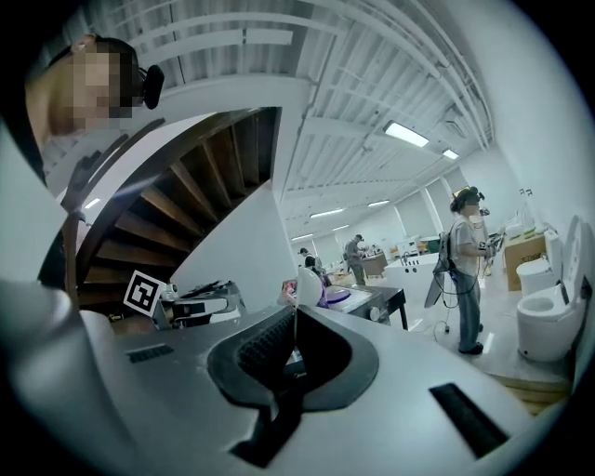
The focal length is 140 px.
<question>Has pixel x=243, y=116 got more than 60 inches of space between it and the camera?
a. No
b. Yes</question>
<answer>a. No</answer>
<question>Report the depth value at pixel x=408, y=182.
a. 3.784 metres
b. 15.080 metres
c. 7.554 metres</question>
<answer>a. 3.784 metres</answer>
